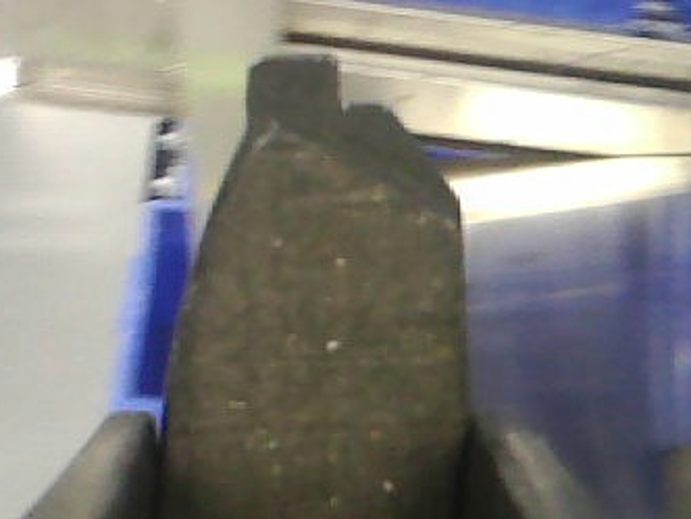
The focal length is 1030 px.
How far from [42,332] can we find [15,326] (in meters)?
0.05

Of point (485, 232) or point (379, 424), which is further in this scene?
point (485, 232)

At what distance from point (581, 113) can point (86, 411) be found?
3.638ft

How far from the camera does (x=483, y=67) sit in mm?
700

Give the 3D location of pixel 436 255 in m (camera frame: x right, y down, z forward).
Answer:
(0.010, 0.000, 0.107)

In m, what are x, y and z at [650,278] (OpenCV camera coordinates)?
(0.170, 0.010, 0.580)

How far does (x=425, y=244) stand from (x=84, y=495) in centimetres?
4.1

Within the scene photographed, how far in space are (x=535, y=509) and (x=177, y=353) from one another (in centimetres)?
3.9

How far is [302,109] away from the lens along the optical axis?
109mm

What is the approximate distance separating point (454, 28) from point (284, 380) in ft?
2.02

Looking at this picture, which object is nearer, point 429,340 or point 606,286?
point 429,340

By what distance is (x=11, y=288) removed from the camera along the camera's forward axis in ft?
6.01

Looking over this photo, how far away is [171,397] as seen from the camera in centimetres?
11.1

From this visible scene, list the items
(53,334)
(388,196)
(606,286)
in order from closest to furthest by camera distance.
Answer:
(388,196), (606,286), (53,334)

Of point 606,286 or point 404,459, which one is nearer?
point 404,459

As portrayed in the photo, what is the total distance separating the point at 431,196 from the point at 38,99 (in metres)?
0.64

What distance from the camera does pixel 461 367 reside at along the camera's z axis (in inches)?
4.42

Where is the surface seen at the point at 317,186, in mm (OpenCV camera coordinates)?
(-3, -7, 105)

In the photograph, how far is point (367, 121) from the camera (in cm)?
11.4

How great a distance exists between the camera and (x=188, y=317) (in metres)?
0.11

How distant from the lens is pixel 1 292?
1.82m

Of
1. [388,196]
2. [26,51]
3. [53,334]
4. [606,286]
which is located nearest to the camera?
[388,196]

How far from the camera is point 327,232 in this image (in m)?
0.10
